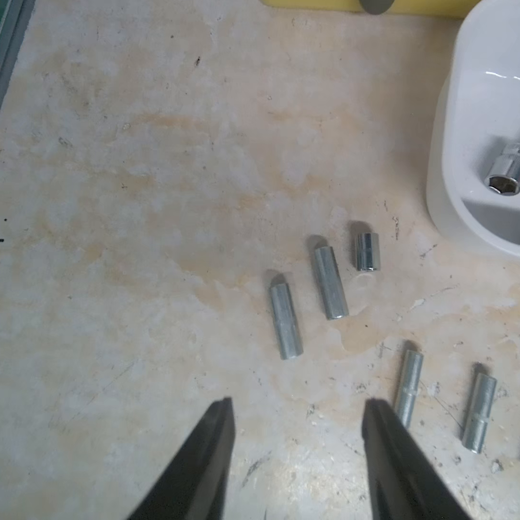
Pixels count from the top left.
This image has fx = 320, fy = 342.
Going by the picture, should the stubby chrome socket at pixel (508, 175) be shifted right or left to make it more off-centre?
right
From which side should air be blown at the slim socket at pixel (482, 391) to move it away from the photo's middle, left or right?
left
If a printed copy of the photo were rotated by 180 degrees once, where would the stubby chrome socket at pixel (508, 175) be, right or left?
left
Measuring distance in pixels from the image's bottom edge, which of the stubby chrome socket at pixel (508, 175) or the slim socket at pixel (482, 391) is farther?
the stubby chrome socket
